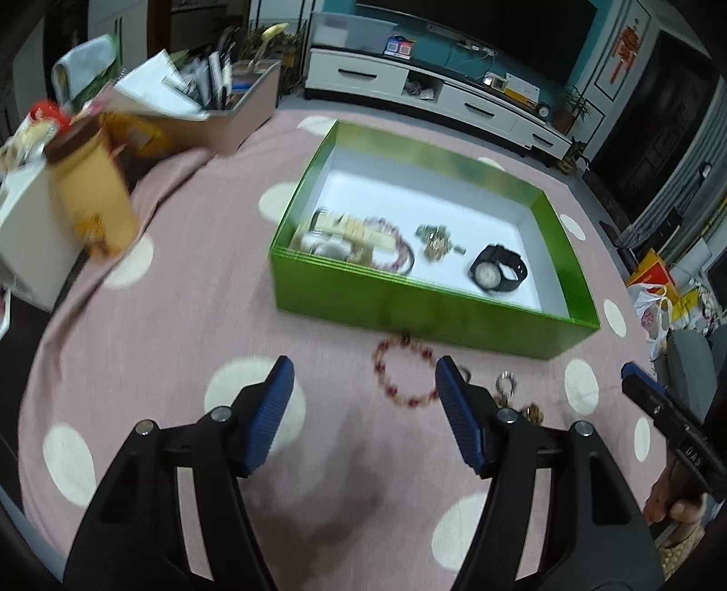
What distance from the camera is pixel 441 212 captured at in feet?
1.06

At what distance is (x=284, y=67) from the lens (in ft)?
4.13

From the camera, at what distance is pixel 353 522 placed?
0.14 meters

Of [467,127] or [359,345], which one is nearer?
[359,345]

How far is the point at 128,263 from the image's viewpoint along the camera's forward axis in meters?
0.20

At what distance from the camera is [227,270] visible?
0.726 feet

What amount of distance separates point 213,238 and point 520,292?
0.33m

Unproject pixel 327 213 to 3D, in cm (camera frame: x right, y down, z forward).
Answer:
(-2.6, -5.4, 19.7)

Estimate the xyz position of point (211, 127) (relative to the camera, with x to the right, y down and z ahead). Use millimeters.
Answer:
(-190, -200, 270)

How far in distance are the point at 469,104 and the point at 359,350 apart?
1.91 meters

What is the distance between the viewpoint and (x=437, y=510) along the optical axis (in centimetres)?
14.8

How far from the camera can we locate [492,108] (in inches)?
57.31

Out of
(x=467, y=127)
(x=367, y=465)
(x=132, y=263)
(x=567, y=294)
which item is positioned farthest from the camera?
(x=467, y=127)

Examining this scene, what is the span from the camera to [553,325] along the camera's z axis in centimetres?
18.2

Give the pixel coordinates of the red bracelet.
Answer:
(404, 374)

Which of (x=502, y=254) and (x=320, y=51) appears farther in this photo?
(x=320, y=51)

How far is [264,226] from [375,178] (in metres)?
0.15

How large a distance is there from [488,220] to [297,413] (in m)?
0.32
